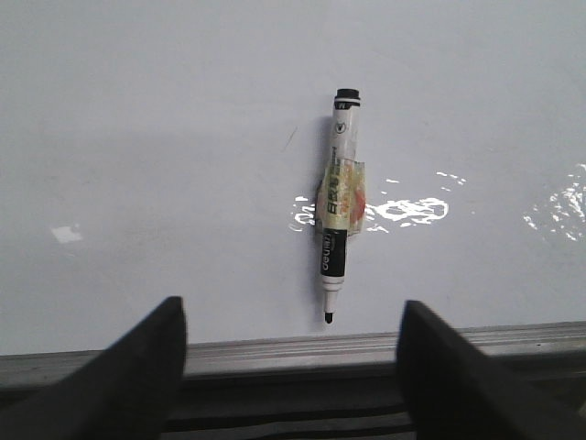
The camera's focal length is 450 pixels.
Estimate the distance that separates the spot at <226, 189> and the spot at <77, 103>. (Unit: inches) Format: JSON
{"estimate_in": 4.0}
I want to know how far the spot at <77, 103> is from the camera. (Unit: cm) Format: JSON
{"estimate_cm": 27.3}
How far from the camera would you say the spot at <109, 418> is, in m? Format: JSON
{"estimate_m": 0.069}
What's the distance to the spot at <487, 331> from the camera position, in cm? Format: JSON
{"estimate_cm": 29.2}
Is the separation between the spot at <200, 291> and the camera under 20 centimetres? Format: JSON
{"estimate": false}
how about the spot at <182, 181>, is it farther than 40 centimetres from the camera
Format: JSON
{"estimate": false}
